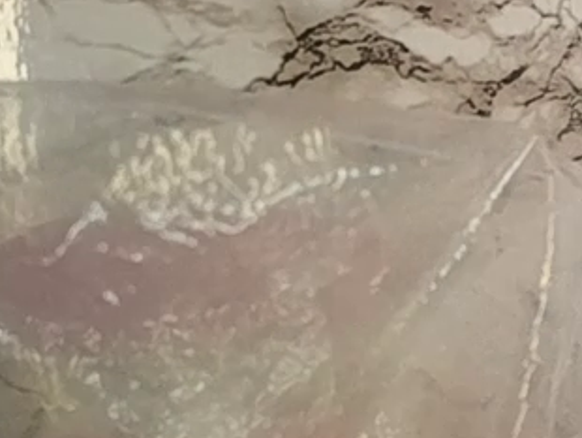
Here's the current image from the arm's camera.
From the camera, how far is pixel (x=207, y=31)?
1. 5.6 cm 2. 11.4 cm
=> 2
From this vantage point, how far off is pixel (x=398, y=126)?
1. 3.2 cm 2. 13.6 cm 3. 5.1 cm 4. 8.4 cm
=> 2
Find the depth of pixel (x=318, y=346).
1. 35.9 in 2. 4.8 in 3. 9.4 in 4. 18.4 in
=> 2
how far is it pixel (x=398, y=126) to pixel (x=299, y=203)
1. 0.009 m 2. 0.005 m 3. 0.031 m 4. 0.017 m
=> 3
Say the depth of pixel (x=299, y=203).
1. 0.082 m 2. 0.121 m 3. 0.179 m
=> 2
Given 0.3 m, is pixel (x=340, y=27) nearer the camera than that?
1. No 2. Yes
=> 2
